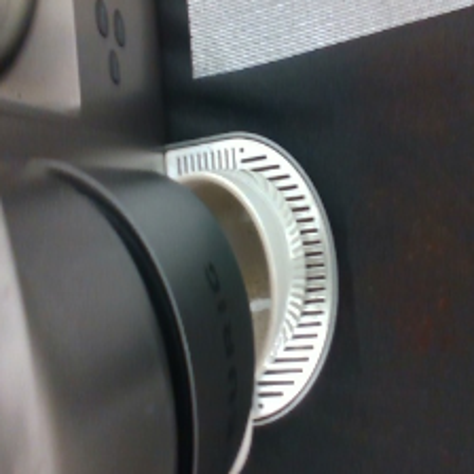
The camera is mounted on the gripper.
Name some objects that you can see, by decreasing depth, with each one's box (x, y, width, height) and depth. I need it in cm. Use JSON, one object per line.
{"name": "white cup", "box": [180, 171, 112, 208], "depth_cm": 39.4}
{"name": "black coffee machine", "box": [0, 0, 339, 474], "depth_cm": 15.2}

